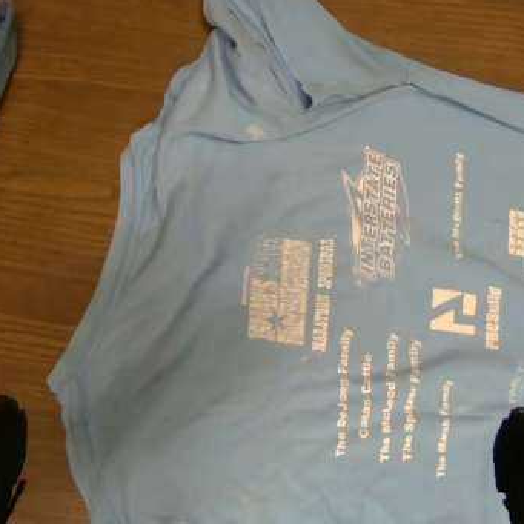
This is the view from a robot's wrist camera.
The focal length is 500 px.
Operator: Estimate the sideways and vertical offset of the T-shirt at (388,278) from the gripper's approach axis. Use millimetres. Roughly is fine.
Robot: 110 millimetres to the right, 150 millimetres down
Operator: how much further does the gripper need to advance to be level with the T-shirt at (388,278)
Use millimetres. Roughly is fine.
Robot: 321 millimetres
